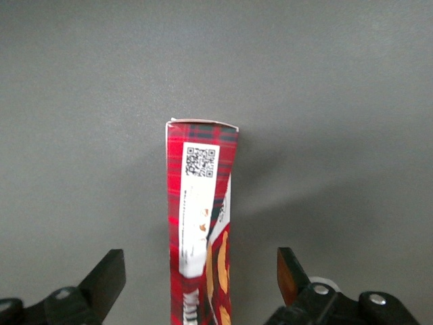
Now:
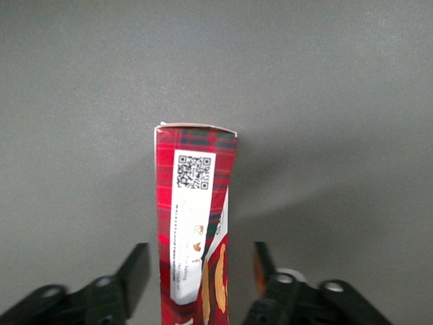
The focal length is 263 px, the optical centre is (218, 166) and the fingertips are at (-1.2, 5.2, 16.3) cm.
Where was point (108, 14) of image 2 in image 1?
[120, 18]
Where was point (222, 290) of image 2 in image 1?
[224, 273]
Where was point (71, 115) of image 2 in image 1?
[86, 111]
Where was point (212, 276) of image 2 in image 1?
[215, 259]
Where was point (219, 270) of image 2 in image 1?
[222, 255]
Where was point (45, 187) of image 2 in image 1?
[62, 178]
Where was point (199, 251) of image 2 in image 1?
[205, 231]
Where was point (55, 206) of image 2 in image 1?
[71, 195]
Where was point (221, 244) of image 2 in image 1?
[224, 231]
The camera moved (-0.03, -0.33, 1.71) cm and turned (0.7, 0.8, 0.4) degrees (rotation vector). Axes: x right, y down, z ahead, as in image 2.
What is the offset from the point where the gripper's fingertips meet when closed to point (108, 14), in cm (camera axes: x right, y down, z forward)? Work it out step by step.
Same point in image 1: (120, 18)
Lens distortion: small
With the camera's turn undone = (120, 18) rotated by (-0.7, -0.8, -0.4) degrees = (115, 22)
Shift in y = 22 - 14 = 8 px, too small to triangulate
Estimated depth ~ 20.9 cm
Right of the camera = (x - centre x) * depth / focal length = (108 - 218) * 20.9 / 263 = -8.7 cm
Down from the camera = (y - centre y) * depth / focal length = (14 - 166) * 20.9 / 263 = -12.1 cm
Offset = (right, down, depth) - fingertips = (-8.7, -12.1, 20.9) - (-1.2, 5.2, 16.3) = (-7.5, -17.3, 4.6) cm
Would the fingertips close on that exact spot? no
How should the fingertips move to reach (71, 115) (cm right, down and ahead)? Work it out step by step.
Same point in image 1: (86, 111)
Lens distortion: small
With the camera's turn undone = (86, 111) rotated by (-0.7, -0.8, -0.4) degrees = (81, 115)
Shift in x = 81 - 71 = 10 px
Pixels from centre = 81 - 218 = -137 px
Depth = (focal length * move right - pixels from centre * move ahead) / shift = (263 * (-0.03) - (-137) * 1.71) / 10 = (-7.89 - (-234.27)) / 10 = 226.38 / 10 = 22.6 cm
Right of the camera = (x - centre x) * depth / focal length = (71 - 218) * 22.6 / 263 = -12.6 cm
Down from the camera = (y - centre y) * depth / focal length = (115 - 166) * 22.6 / 263 = -4.4 cm
Offset = (right, down, depth) - fingertips = (-12.6, -4.4, 22.6) - (-1.2, 5.2, 16.3) = (-11.4, -9.6, 6.3) cm
Would the fingertips close on that exact spot? no
